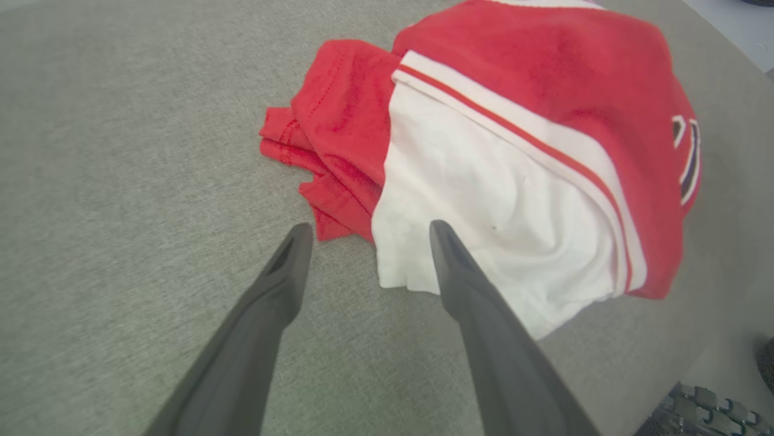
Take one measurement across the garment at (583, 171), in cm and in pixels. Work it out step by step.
True size: about 14.7 cm
Edges: (388, 148), (697, 185)
Size in the image = sqrt((697 - 388)^2 + (185 - 148)^2) = 311 px
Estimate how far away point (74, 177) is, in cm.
15.1
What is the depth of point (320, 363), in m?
0.136
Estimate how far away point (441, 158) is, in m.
0.143
